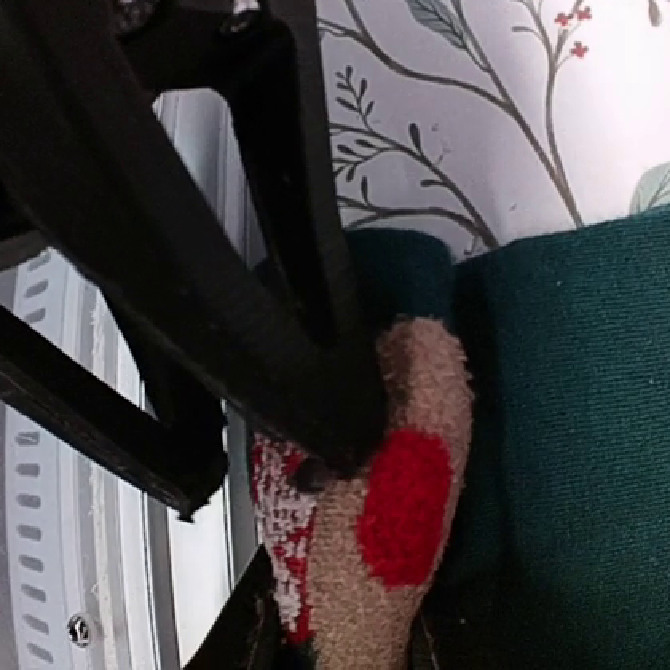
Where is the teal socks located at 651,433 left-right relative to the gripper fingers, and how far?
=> 51mm to the right
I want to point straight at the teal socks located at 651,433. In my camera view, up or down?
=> up
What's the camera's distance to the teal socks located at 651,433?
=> 77mm
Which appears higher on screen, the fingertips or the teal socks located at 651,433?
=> the teal socks located at 651,433
